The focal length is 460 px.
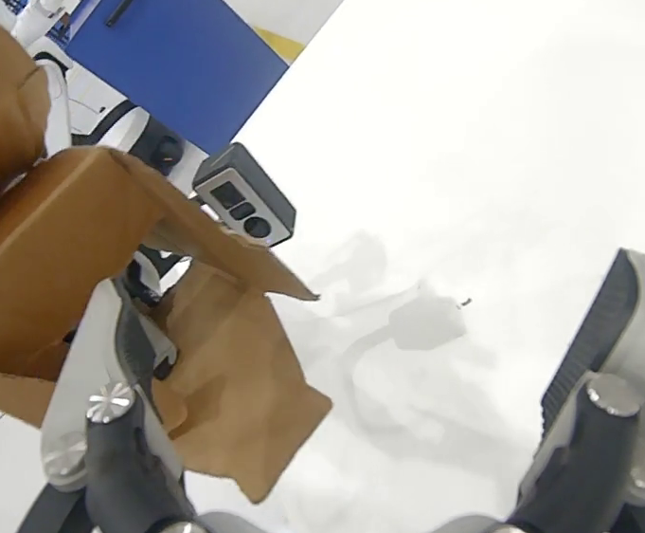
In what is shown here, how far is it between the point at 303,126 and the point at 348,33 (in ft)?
0.502

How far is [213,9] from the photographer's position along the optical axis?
1.344 m

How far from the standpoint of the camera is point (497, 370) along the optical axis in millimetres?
295

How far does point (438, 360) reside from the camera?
32.4cm

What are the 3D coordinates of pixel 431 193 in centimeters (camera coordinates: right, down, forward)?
(10.1, -6.4, 39.2)

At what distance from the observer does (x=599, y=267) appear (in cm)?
28.1

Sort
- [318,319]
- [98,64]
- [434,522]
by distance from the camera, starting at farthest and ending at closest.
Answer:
[98,64] > [318,319] > [434,522]

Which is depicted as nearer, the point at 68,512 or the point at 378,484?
the point at 68,512

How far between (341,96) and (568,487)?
54.3 cm

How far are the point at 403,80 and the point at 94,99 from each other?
2.929m

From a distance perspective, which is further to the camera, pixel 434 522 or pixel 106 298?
pixel 434 522

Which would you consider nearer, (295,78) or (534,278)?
(534,278)

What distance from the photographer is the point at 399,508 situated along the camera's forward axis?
0.297 m

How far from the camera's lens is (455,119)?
0.414 meters

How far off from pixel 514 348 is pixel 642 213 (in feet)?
0.383

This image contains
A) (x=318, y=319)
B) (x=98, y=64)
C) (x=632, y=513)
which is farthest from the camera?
(x=98, y=64)

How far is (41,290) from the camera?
0.462 feet

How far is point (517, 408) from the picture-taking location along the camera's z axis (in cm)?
27.7

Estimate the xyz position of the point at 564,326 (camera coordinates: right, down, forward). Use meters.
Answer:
(0.155, 0.037, 0.279)

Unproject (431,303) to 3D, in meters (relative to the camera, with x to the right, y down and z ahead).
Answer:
(0.089, 0.027, 0.346)

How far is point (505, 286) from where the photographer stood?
314 mm

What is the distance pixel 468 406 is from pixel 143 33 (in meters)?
1.388

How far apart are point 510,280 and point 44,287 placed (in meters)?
0.280
